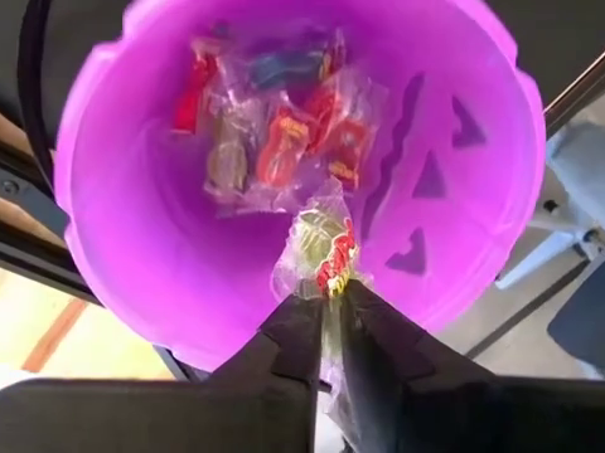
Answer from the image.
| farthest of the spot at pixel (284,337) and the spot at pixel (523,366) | The spot at pixel (523,366) |
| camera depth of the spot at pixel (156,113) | 0.222 m |
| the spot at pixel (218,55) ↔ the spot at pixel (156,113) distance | 0.048 m |
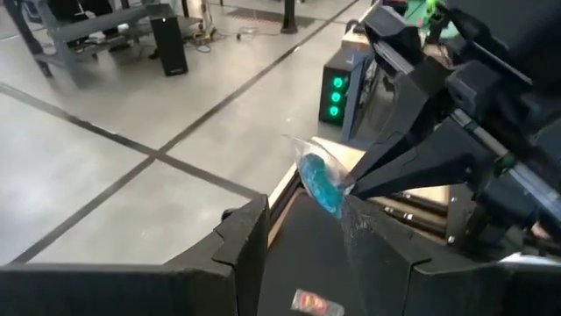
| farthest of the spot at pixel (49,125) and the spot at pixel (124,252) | The spot at pixel (49,125) |
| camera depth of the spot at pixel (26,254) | 1.473 m |
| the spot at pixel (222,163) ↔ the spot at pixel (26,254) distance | 1.159 m |
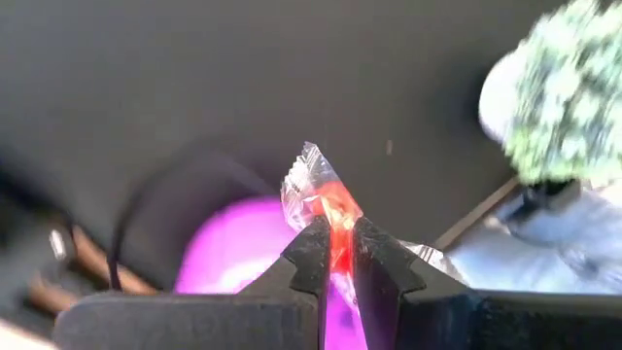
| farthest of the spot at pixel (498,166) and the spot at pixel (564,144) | The spot at pixel (498,166) |
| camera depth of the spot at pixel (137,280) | 0.298 m |
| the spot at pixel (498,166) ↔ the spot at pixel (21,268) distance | 0.491 m |
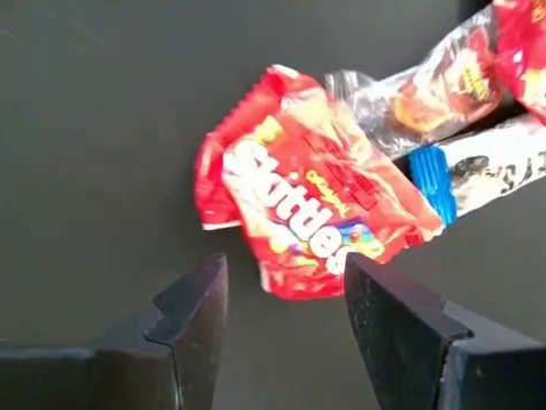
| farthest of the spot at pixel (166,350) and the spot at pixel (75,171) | The spot at pixel (75,171) |
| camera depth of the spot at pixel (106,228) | 0.140 m |
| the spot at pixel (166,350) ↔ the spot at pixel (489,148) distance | 0.135 m |
